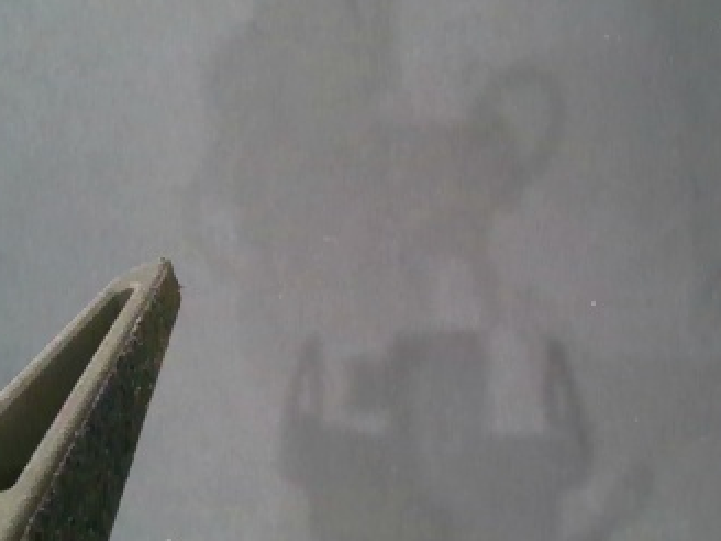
From the spot at (x=673, y=467), how far is the spot at (x=555, y=67), in cm? Use a full sentence.
The Euclidean distance from the spot at (x=673, y=467) to the spot at (x=555, y=67) measures 18.5 cm.

Tell me the distance from the camera to the spot at (x=165, y=324). Give it in cm. Use a full sentence.
Along the camera's viewing axis, the spot at (x=165, y=324) is 12.3 cm out.

The spot at (x=67, y=487) to the spot at (x=163, y=111), how far, in cm? Use a full sentence.
The estimated distance from the spot at (x=163, y=111) to the spot at (x=67, y=487) is 27.1 cm.

